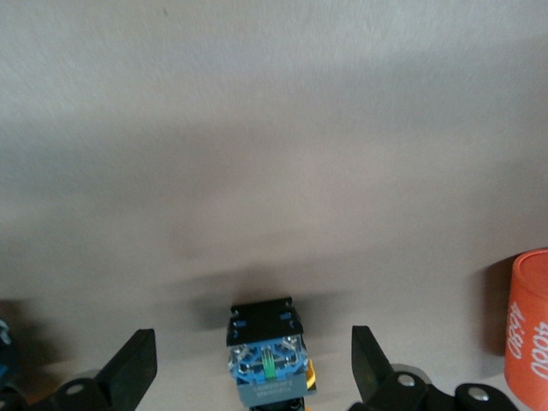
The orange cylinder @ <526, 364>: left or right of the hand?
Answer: Right
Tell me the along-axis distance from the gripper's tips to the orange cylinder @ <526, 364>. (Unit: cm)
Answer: 1.1 centimeters
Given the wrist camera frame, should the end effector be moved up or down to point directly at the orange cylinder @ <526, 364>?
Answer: Down
